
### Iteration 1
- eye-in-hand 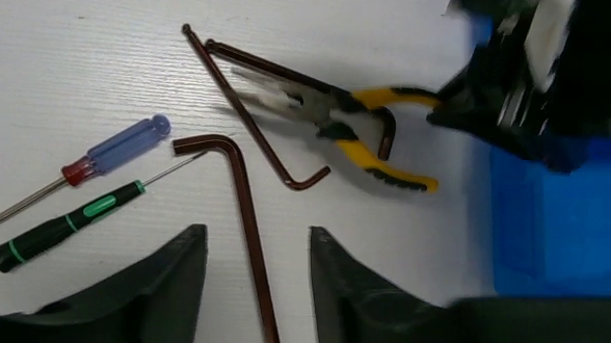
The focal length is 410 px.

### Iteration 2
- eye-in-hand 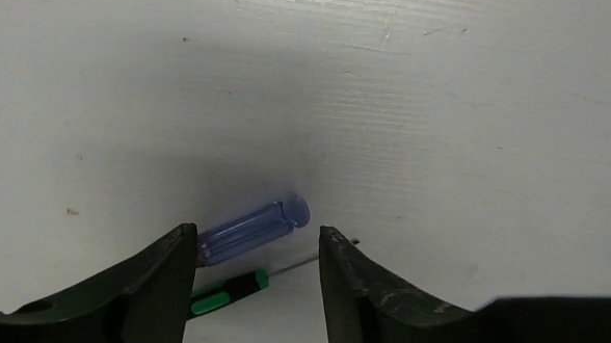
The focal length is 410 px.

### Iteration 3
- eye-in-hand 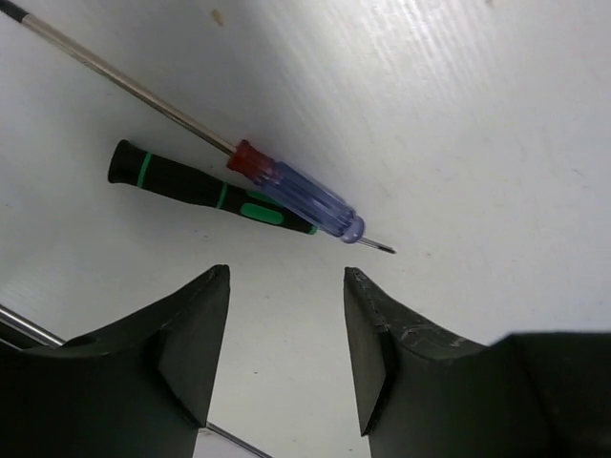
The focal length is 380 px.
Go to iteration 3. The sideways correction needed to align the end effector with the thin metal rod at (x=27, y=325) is 16.8 centimeters left.
